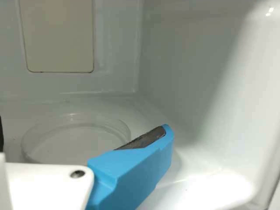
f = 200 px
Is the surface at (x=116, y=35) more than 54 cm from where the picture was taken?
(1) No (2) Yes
1
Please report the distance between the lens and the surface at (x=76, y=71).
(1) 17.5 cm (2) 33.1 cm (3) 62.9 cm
2
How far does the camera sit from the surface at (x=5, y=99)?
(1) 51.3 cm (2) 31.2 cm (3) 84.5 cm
2
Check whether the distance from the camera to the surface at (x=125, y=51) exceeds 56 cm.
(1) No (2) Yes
1
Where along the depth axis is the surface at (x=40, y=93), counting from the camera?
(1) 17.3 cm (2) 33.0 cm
2
